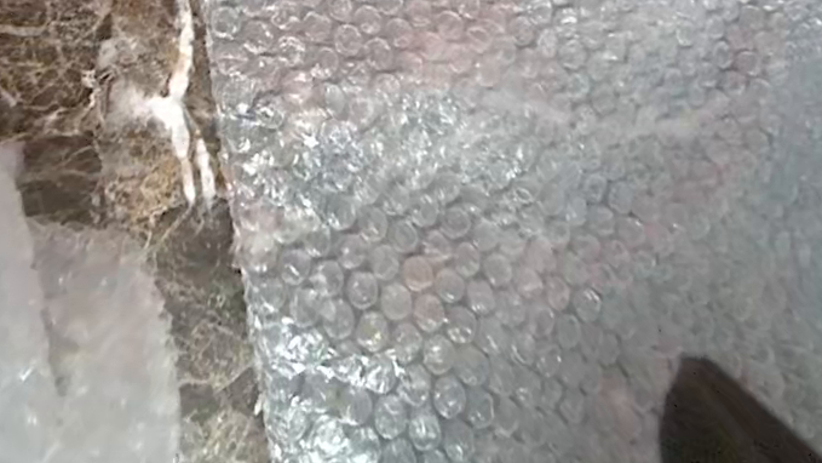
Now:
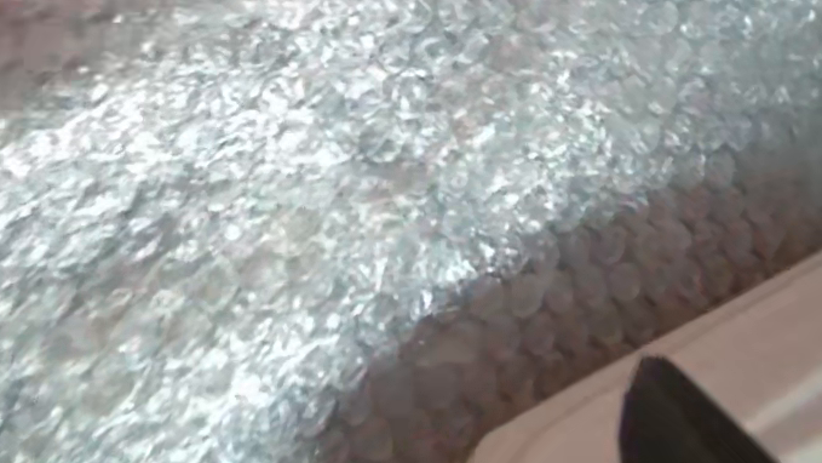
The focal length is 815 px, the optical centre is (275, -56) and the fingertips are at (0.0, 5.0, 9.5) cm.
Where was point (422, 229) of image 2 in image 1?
[619, 289]
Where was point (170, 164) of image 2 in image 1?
[480, 183]
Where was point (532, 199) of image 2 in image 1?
[686, 300]
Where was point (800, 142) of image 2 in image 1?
out of view
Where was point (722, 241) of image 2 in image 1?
[806, 397]
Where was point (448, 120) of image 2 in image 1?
[642, 223]
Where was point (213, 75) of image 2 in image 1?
[514, 137]
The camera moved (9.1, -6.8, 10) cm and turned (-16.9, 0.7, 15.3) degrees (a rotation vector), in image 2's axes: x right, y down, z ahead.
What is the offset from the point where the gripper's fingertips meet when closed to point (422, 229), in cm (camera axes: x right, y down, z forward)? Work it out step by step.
Match in image 1: (619, 289)
Lens distortion: small
With the camera's turn undone = (619, 289) rotated by (16.9, -0.7, -15.3) degrees = (630, -60)
Shift in y = -60 - 229 = -289 px
Pixels from centre = -60 - (-56) = -4 px
Depth = (focal length * move down - pixels from centre * move ahead) / shift = (815 * (-6.8) - (-4) * 10) / (-289) = (-5542 - (-40)) / (-289) = -5502 / (-289) = 19.0 cm
Right of the camera ≈ 3.4 cm
Down from the camera ≈ 6.2 cm
From the fingertips = (right, down, depth) - fingertips = (3.4, 6.2, 19.0) - (0.0, 5.0, 9.5) = (3.4, 1.2, 9.5) cm
Between the fingers? no
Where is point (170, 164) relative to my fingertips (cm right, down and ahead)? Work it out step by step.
Match in image 1: (480, 183)
Lens distortion: small
With the camera's turn undone = (480, 183) rotated by (16.9, -0.7, -15.3) degrees = (486, -120)
Shift in x = 486 - 170 = 316 px
Pixels from centre = 486 - 275 = 211 px
Depth = (focal length * move right - pixels from centre * move ahead) / shift = (815 * 9.1 - 211 * 10) / 316 = (7416.5 - 2110) / 316 = 5306.5 / 316 = 16.8 cm
Right of the camera ≈ -2.2 cm
Down from the camera ≈ 4.2 cm
From the fingertips = (right, down, depth) - fingertips = (-2.2, 4.2, 16.8) - (0.0, 5.0, 9.5) = (-2.2, -0.8, 7.3) cm
Between the fingers? no
